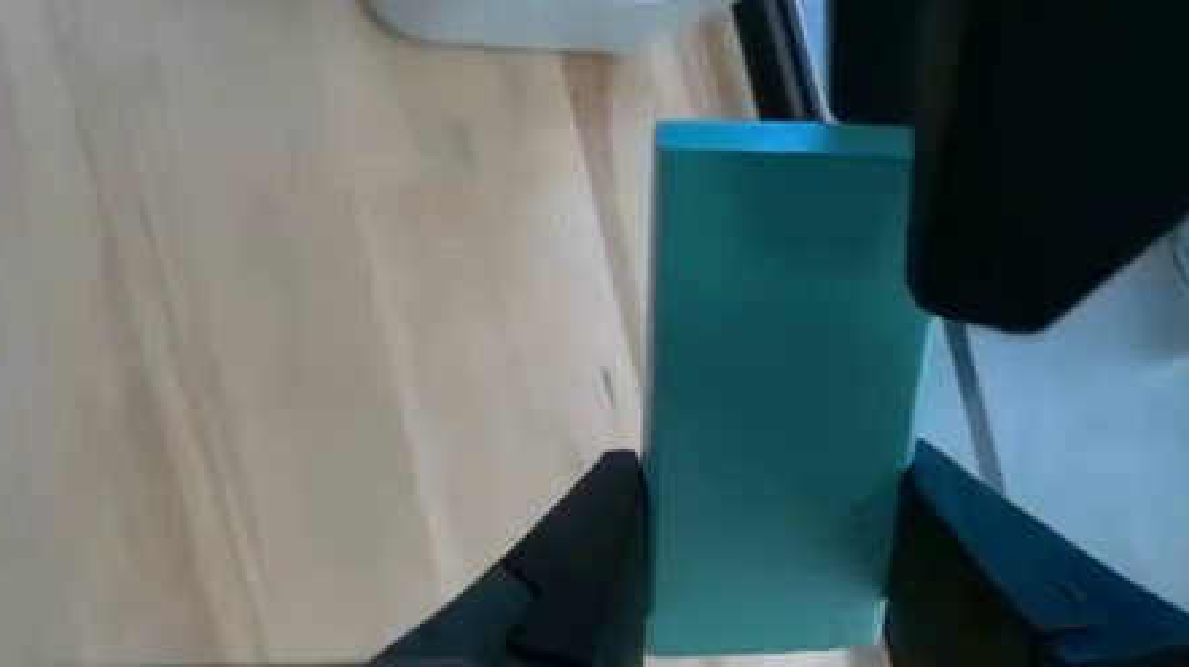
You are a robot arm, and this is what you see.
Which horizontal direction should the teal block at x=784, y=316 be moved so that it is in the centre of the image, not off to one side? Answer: left
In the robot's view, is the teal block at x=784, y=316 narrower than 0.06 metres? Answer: yes
